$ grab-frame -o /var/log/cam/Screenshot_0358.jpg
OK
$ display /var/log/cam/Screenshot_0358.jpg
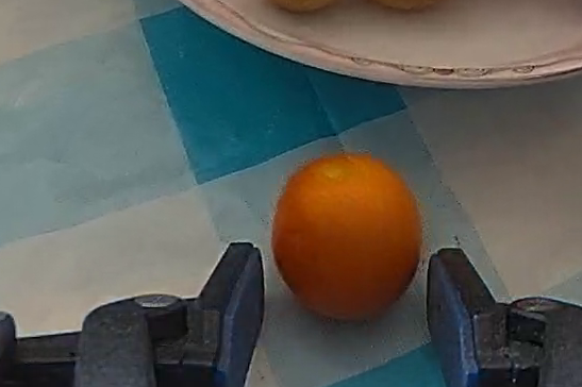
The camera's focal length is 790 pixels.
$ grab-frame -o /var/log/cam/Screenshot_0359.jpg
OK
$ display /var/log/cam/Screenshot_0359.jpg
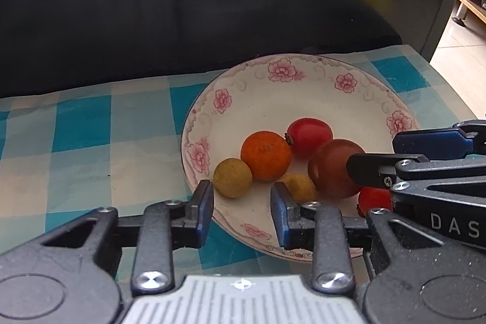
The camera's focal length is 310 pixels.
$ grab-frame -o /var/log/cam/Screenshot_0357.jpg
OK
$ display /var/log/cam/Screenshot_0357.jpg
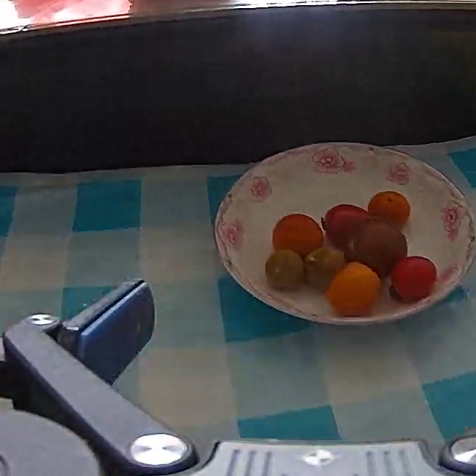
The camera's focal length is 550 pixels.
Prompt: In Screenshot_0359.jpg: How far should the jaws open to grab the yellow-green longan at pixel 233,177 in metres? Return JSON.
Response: {"answer_m": 0.026}

